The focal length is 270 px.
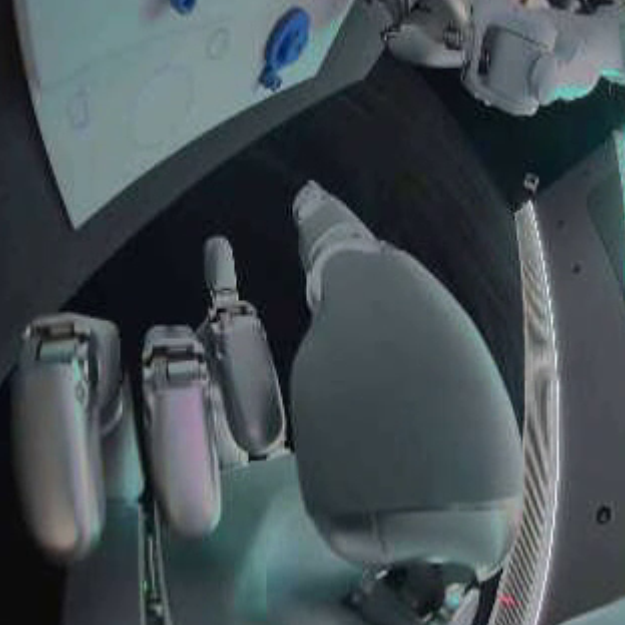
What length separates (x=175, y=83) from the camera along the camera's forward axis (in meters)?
0.159

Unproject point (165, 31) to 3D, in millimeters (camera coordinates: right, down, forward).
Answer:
(-90, -142, 117)

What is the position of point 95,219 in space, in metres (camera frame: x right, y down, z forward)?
(-0.197, -0.067, 0.190)

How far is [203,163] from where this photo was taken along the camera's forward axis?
0.304m

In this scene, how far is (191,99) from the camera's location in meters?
0.187

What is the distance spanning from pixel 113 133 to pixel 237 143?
23.0cm

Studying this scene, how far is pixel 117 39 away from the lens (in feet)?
0.304

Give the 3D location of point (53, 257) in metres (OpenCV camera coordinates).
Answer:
(-0.219, -0.036, 0.161)

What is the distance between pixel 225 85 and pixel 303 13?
0.103m

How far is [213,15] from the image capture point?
0.453 ft

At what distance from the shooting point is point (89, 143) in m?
0.124

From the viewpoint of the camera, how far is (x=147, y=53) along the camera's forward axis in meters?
0.118

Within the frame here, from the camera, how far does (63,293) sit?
194 mm

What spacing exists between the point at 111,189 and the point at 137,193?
0.061m

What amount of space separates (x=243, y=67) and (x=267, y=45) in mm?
32

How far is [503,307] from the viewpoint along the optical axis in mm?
1612

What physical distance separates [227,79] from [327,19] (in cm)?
17.0
